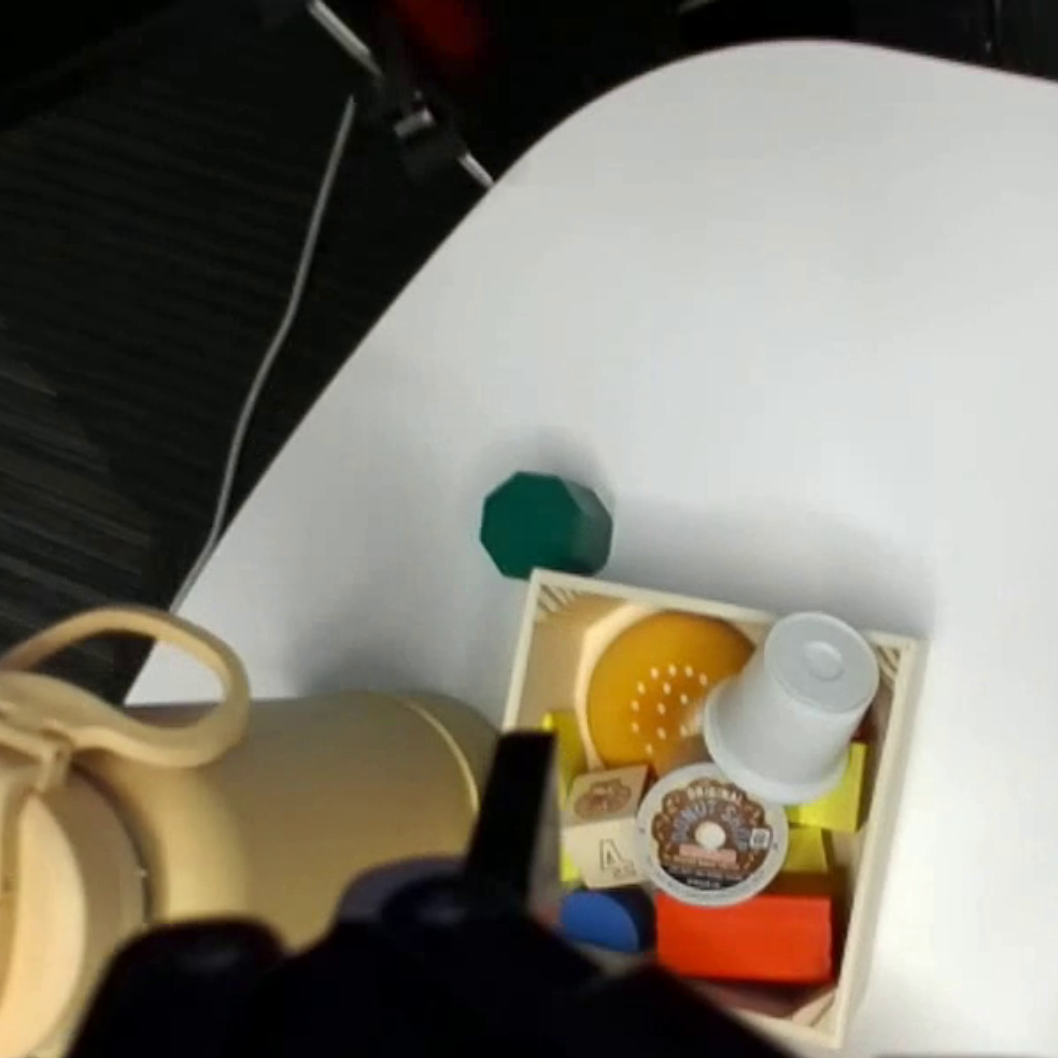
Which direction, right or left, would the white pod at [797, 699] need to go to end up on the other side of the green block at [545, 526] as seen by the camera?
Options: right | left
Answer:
left
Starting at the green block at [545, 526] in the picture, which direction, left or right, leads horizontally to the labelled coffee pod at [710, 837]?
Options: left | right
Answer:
right
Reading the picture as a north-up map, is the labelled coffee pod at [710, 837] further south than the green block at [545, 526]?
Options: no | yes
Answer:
yes
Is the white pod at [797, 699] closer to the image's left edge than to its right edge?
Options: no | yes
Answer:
no
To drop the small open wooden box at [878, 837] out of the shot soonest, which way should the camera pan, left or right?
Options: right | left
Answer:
left
